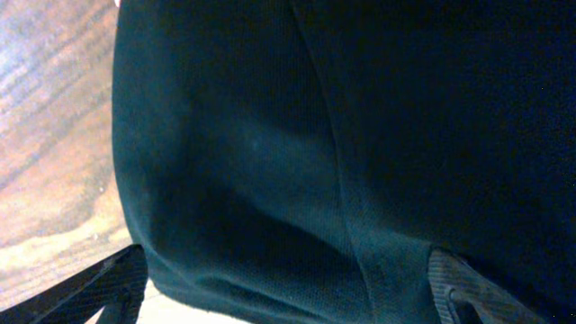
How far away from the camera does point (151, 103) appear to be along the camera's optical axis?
10.8cm

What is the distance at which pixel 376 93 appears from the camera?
0.087 meters

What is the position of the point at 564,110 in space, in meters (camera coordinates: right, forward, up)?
(0.074, 0.076, 0.013)

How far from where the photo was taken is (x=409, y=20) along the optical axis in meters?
0.080

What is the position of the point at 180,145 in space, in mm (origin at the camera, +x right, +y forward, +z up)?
(-39, 108, 6)

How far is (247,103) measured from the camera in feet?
0.319

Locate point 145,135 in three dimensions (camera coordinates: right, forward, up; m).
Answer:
(-0.054, 0.112, 0.010)

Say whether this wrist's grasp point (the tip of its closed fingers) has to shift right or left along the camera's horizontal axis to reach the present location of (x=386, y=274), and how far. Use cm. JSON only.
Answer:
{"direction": "right", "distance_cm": 3.4}

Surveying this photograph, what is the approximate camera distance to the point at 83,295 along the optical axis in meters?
0.069

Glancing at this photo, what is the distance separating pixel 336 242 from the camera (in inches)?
3.93

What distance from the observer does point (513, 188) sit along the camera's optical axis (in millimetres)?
85

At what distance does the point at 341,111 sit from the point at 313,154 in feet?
0.054

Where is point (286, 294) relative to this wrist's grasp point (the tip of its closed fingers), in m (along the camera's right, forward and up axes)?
(0.001, 0.005, -0.011)

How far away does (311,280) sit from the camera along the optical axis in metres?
0.099

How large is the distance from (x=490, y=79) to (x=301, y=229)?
0.237ft

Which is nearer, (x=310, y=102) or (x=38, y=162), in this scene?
(x=310, y=102)

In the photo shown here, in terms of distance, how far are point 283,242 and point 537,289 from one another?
78 mm

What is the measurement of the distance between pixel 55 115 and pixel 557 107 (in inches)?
7.28

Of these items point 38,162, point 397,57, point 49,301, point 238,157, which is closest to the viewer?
point 49,301

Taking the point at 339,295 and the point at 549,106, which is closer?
the point at 549,106

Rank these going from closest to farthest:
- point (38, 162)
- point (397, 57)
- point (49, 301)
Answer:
point (49, 301) → point (397, 57) → point (38, 162)

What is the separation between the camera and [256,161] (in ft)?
0.335

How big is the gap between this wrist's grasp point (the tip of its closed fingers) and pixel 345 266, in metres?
0.021

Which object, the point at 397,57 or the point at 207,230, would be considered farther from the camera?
the point at 207,230

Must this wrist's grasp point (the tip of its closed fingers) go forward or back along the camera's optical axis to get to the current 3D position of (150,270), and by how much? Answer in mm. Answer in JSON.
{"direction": "forward", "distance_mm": 26}

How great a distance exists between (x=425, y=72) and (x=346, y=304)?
0.256ft

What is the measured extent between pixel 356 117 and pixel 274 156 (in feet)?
0.097
